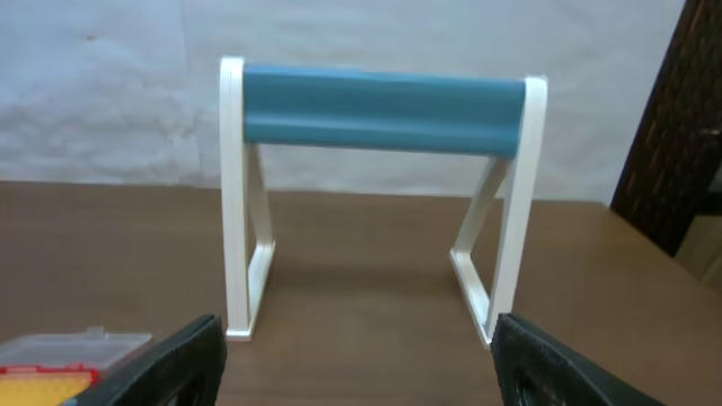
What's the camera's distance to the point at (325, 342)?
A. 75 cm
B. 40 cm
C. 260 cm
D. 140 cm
B
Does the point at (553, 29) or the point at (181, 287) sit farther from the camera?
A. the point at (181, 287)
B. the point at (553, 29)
B
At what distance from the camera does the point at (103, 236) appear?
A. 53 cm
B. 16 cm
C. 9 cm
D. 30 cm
A
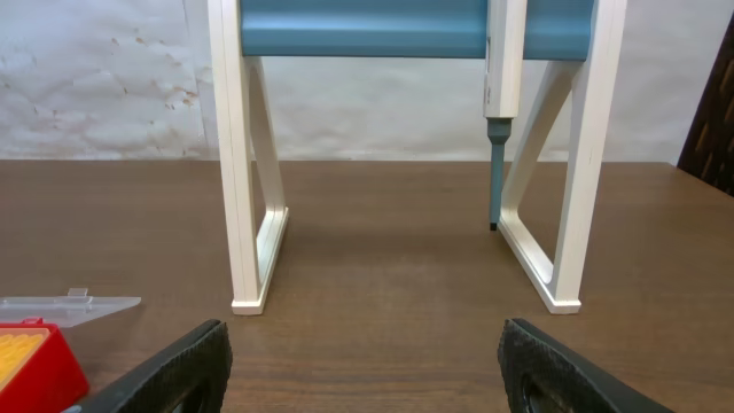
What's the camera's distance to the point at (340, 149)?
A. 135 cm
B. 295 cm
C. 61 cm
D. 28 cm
C
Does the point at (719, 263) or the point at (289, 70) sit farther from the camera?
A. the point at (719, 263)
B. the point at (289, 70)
B
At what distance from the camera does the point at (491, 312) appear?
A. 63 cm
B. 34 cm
B
